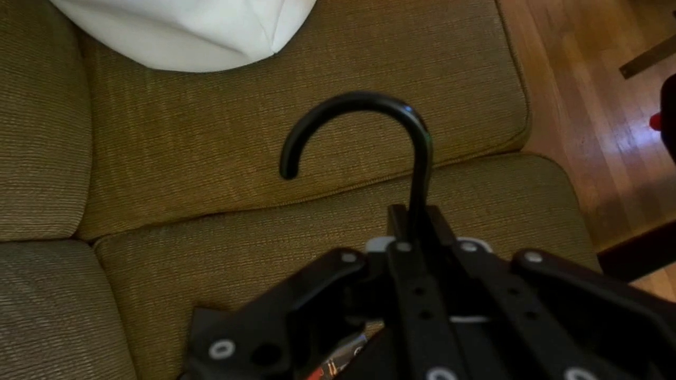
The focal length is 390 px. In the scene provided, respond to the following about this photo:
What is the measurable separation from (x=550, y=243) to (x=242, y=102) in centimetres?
44.5

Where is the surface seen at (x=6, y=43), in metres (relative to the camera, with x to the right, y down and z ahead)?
(-0.353, -0.156, 0.408)

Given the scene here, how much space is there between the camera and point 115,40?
456 millimetres

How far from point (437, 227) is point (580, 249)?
17.83 inches

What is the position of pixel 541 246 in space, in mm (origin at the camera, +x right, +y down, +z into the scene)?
(258, 70, 498)

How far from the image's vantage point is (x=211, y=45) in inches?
17.24

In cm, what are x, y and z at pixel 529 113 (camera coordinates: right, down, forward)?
(26.4, -10.9, 54.1)

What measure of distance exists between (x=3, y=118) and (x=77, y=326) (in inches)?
8.93

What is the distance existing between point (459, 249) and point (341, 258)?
1.56 inches

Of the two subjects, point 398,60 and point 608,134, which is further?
point 608,134

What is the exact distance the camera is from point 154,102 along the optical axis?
1.697ft

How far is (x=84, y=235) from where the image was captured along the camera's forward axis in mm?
483

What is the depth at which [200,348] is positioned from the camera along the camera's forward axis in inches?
3.29

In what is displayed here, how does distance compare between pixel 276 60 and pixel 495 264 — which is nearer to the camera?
pixel 495 264

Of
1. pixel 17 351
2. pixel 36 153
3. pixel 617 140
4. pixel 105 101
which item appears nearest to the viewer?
pixel 17 351

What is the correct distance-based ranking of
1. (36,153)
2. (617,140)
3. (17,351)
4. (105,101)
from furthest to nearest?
1. (617,140)
2. (105,101)
3. (36,153)
4. (17,351)

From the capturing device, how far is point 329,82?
53.5cm

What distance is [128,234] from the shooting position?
1.599 feet

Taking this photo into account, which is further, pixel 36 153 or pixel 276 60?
pixel 276 60

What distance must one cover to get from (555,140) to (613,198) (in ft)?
0.713

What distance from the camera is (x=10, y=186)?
40.3 centimetres

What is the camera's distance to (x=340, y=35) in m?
0.550

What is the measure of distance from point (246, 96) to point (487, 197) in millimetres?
349
